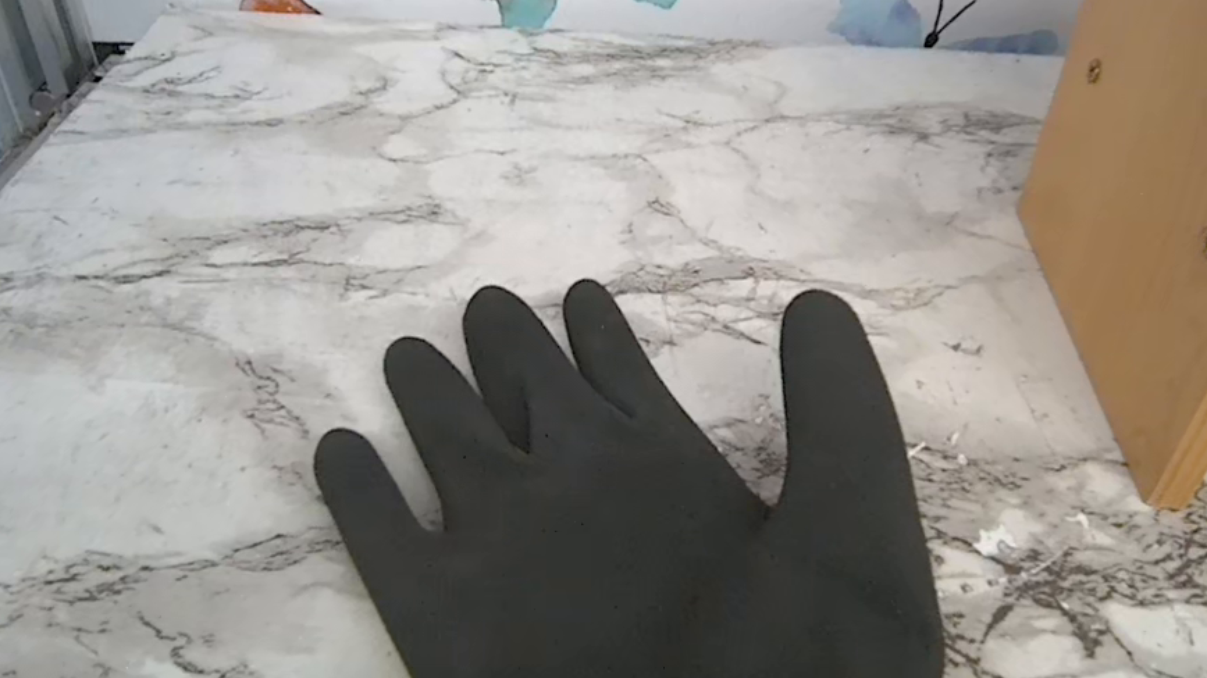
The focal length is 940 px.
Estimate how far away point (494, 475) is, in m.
0.239
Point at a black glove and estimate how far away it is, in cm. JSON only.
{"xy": [668, 650], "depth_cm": 20.7}
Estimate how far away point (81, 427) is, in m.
0.267
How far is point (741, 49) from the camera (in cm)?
48.2
